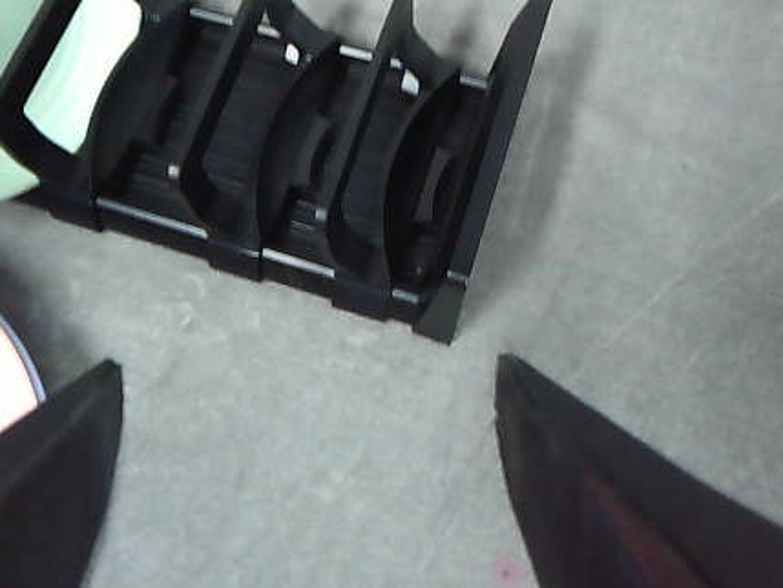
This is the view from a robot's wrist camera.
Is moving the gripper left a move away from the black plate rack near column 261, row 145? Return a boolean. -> False
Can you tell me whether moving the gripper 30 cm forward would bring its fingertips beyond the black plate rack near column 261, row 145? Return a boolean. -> True
